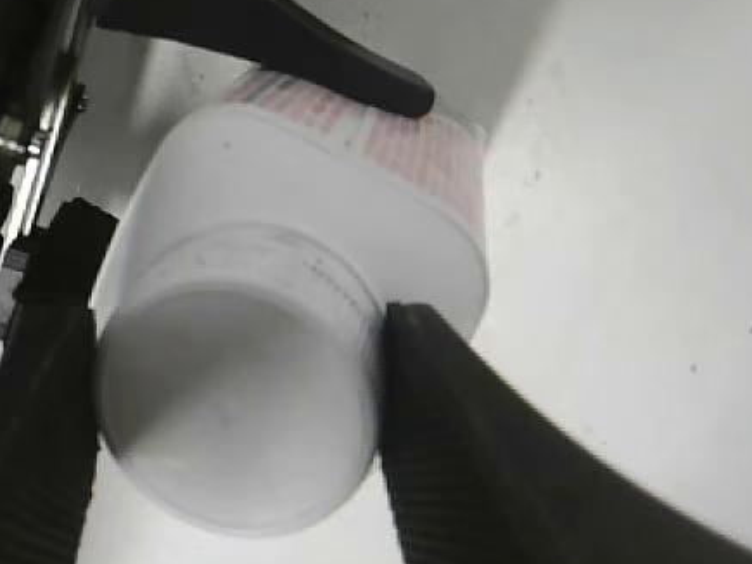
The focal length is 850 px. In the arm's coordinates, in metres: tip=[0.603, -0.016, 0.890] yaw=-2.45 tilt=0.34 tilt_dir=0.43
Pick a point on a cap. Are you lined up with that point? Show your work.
Cap: pixel (232, 410)
Where the gripper would land: (243, 369)
Error right in the picture: about 0.004 m
Error up in the picture: about 0.005 m (as if seen from straight overhead; perspective puts the point's pixel below the landing spot)
Picture right, in the arm's axes = (cos(yaw), sin(yaw)) = (cos(-2.45), sin(-2.45)) = (-0.770, -0.638)
Picture up, in the arm's axes = (-sin(yaw), cos(yaw)) = (0.638, -0.770)
Move = error right * picture right + error up * picture up = 0.004 * (-0.770, -0.638) + 0.005 * (0.638, -0.770) = (0.000, -0.006) m
Goal = tip + move = (0.603, -0.016) + (0.000, -0.006) = (0.603, -0.022) m
Distance to move = sqrt(0.000^2 + (-0.006)^2) = 0.006 m
Lined up (within 0.02 m)? 0.006 < 0.02, so yes
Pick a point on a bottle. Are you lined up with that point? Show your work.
Bottle: pixel (386, 198)
Where the gripper would land: (243, 369)
Error right in the picture: about 0.017 m
Error up in the picture: about 0.024 m
Picture right, in the arm's axes = (cos(yaw), sin(yaw)) = (cos(-2.45), sin(-2.45)) = (-0.770, -0.638)
Picture up, in the arm's axes = (-sin(yaw), cos(yaw)) = (0.638, -0.770)
Move = error right * picture right + error up * picture up = 0.017 * (-0.770, -0.638) + 0.024 * (0.638, -0.770) = (0.002, -0.029) m
Goal = tip + move = (0.603, -0.016) + (0.002, -0.029) = (0.605, -0.045) m
Distance to move = sqrt(0.002^2 + (-0.029)^2) = 0.029 m
Lined up (within 0.02 m)? 0.029 >= 0.02, so no
